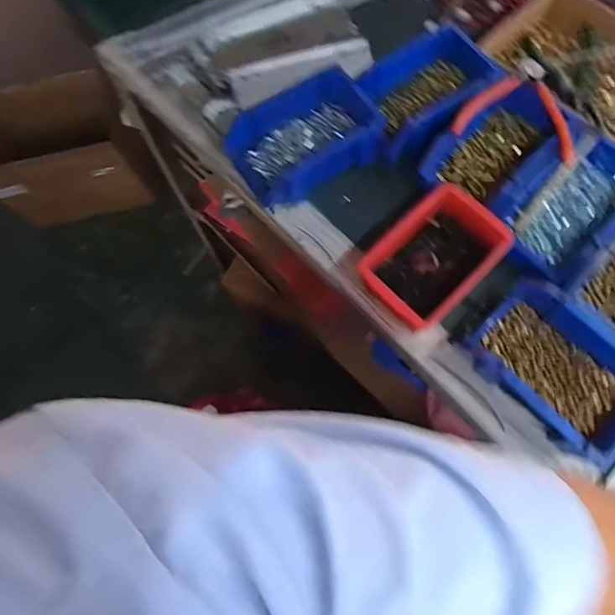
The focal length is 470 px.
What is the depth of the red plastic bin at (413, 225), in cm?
51.1
